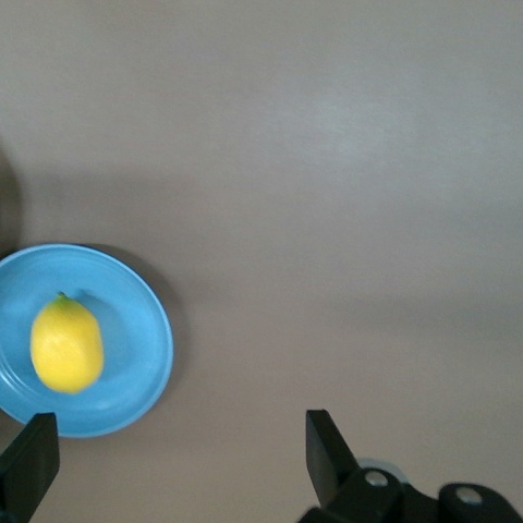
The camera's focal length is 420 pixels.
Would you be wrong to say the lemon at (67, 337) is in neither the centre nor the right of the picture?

no

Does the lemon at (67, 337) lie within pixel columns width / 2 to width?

no

